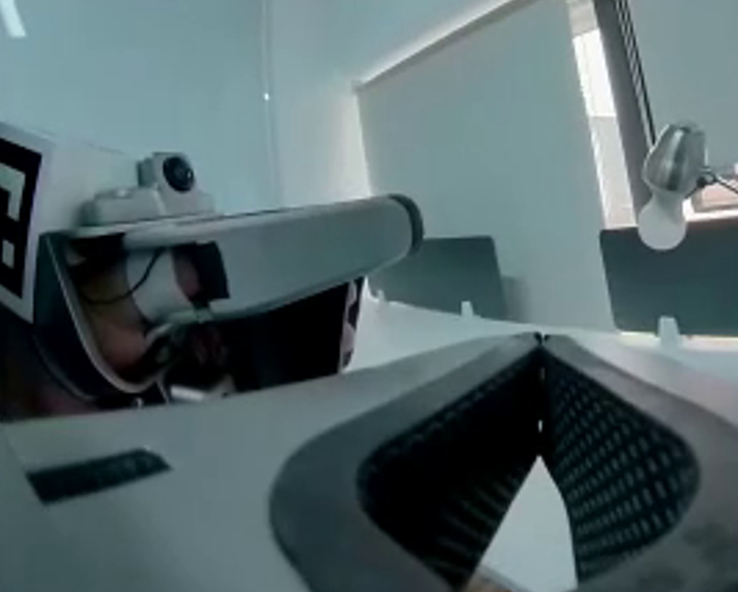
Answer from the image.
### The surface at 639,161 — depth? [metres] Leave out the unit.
0.885

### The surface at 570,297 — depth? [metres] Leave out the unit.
1.143

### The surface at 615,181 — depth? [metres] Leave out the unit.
0.958

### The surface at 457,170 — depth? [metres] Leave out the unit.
1.421

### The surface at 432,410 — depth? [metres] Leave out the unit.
0.088

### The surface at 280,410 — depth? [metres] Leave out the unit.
0.089

